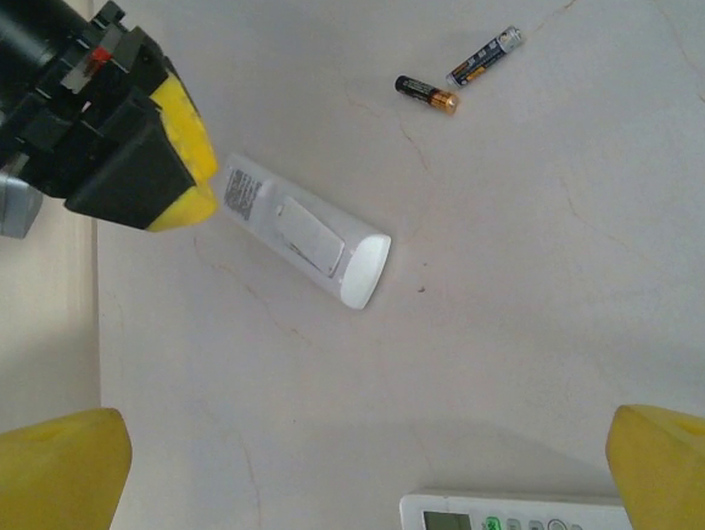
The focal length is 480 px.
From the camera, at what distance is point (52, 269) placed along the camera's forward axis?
584 mm

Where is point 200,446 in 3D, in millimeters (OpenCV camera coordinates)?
(-131, 156, 416)

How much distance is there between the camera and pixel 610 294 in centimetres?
20.6

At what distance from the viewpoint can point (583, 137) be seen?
0.218 meters

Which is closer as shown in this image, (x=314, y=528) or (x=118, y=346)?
(x=314, y=528)

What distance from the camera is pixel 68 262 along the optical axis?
0.600 metres

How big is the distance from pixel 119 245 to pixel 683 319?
1.791ft

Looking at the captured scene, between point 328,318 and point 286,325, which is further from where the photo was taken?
point 286,325

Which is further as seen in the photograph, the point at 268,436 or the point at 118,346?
the point at 118,346

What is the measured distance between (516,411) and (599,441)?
0.038 m

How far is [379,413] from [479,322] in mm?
87

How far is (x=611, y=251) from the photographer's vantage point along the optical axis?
207 mm

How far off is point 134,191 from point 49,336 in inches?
17.51

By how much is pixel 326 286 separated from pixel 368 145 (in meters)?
0.094

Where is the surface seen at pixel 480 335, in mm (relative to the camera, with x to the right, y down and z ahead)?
(66, 36, 247)

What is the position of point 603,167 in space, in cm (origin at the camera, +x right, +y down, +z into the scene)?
(11.3, -4.4, 21.1)

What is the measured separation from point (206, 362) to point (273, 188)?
172mm

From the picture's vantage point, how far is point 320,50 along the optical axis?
1.126 feet

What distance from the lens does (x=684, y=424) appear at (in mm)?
80

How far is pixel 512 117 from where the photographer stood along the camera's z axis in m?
0.242

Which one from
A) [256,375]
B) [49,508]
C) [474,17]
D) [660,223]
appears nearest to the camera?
[49,508]

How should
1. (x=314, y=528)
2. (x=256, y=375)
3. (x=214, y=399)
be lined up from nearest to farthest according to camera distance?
(x=314, y=528)
(x=256, y=375)
(x=214, y=399)

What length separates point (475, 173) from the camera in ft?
0.833
